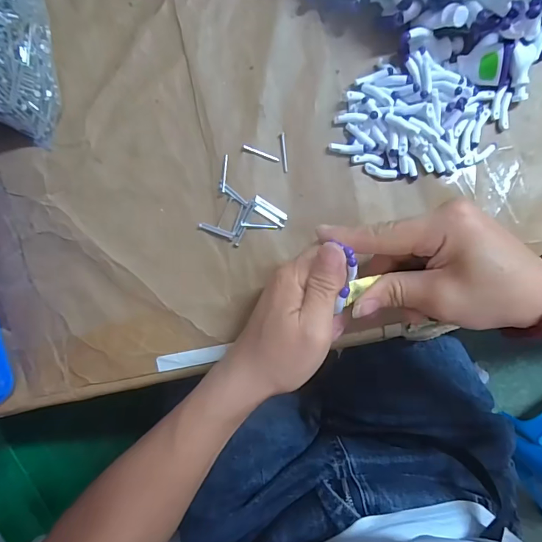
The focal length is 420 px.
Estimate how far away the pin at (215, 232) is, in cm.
28.7
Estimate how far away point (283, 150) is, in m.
0.281
